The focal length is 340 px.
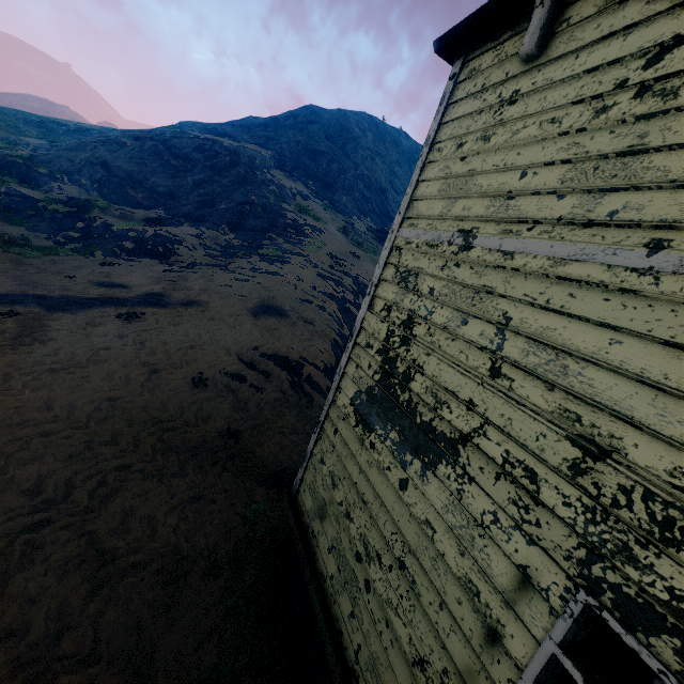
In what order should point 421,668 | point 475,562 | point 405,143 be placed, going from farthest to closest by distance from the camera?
point 405,143, point 421,668, point 475,562

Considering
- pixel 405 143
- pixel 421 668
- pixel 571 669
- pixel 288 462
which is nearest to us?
pixel 571 669

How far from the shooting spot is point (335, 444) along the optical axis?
4.34m

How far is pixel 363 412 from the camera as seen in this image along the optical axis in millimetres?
3922

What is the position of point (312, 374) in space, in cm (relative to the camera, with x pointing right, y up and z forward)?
(-96, -106, 1112)

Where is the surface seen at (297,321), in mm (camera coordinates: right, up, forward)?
(-1733, 814, 13359)

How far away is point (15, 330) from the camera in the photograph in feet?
26.5

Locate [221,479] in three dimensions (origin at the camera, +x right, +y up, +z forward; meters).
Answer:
(-2.25, -2.57, 6.40)

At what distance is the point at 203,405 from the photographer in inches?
322

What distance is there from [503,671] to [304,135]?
146 ft

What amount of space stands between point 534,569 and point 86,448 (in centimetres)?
678

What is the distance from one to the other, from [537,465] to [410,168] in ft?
188

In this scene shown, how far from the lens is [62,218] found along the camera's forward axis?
18828 millimetres

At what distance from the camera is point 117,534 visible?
469 cm

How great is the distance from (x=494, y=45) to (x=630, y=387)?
11.6 ft

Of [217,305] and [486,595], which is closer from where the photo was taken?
[486,595]

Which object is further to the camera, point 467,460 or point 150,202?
point 150,202

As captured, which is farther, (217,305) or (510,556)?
(217,305)

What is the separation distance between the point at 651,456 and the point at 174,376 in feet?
29.3

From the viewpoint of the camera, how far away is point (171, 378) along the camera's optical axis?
8.42m

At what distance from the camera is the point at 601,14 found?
2432 mm

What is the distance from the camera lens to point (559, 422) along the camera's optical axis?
6.73 ft

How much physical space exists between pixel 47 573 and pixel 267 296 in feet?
36.9
